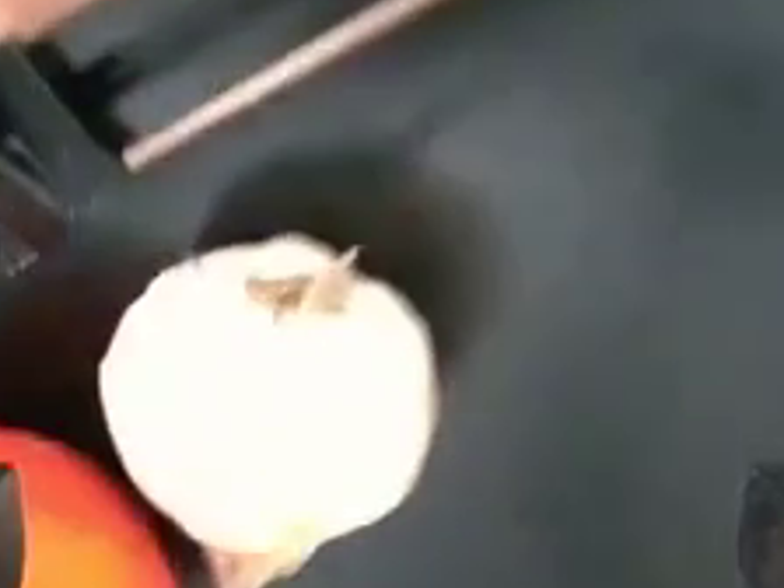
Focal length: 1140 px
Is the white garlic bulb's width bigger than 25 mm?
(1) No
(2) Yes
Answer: 2
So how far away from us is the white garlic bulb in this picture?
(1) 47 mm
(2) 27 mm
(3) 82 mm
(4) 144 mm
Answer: 4
